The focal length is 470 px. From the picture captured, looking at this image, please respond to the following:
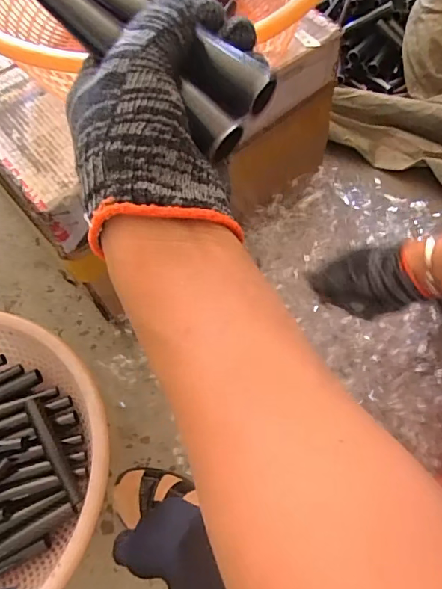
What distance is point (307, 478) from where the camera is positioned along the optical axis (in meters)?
0.141

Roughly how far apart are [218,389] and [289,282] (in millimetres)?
478

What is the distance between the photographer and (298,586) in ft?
0.419

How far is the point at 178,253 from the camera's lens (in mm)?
182

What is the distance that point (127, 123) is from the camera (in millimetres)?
185

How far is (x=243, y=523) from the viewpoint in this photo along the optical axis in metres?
0.143

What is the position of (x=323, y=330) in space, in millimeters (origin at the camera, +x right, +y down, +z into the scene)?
(145, 50, 629)

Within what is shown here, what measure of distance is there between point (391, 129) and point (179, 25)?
2.502 feet

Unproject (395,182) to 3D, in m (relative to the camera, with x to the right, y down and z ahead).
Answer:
(0.319, -0.199, 0.817)

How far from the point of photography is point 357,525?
5.21 inches

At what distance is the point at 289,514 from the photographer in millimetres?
137

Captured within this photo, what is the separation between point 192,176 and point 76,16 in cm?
10.9

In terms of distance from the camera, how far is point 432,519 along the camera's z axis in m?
0.144

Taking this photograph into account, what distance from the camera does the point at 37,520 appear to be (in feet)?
1.974

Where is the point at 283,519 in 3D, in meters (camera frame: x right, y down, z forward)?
(0.020, 0.066, 0.137)

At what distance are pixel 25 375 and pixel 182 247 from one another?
57.2 centimetres
